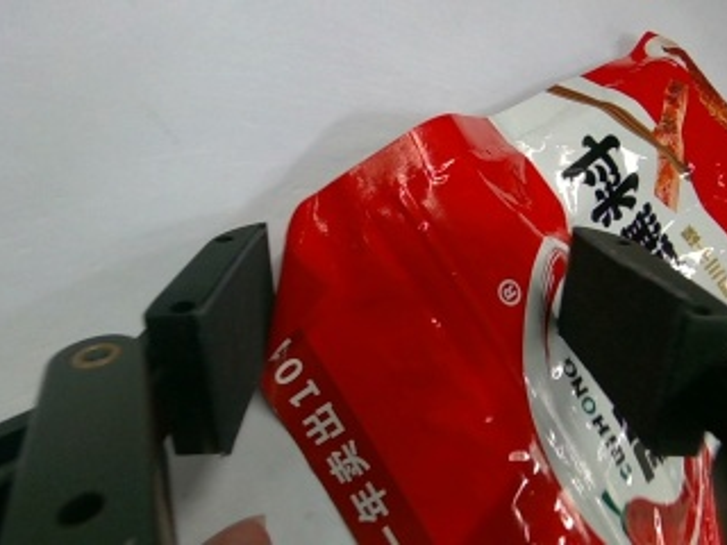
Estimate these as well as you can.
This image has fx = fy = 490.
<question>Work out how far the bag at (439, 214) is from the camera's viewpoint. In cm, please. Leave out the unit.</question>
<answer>9.9</answer>
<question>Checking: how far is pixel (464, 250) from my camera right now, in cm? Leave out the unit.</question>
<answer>9.9</answer>
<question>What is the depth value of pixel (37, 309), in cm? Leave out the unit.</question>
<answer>9.1</answer>
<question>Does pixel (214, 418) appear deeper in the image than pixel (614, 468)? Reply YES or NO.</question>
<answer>NO</answer>
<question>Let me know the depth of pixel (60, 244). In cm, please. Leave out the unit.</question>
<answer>9.6</answer>
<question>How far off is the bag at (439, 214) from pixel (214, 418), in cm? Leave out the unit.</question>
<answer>5.6</answer>
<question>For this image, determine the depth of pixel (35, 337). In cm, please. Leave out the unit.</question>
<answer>9.0</answer>
